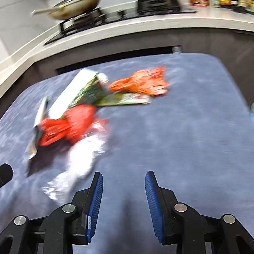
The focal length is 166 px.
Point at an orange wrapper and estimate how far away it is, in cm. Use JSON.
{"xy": [141, 83], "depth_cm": 28.0}
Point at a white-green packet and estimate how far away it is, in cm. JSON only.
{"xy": [80, 88], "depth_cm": 26.2}
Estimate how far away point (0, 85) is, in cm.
49.6
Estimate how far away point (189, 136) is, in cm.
21.8
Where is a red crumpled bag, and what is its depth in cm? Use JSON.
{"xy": [70, 124], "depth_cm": 24.0}
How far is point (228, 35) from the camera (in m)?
0.47
